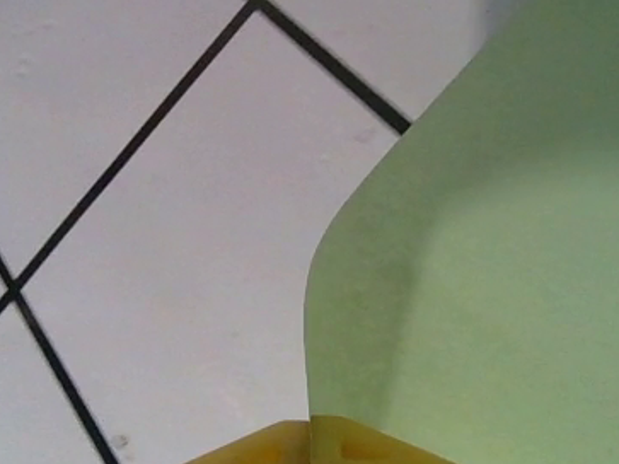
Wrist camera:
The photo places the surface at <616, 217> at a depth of 0.12 m.
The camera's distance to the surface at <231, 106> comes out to 0.16 m.
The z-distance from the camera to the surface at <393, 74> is 0.14 m.
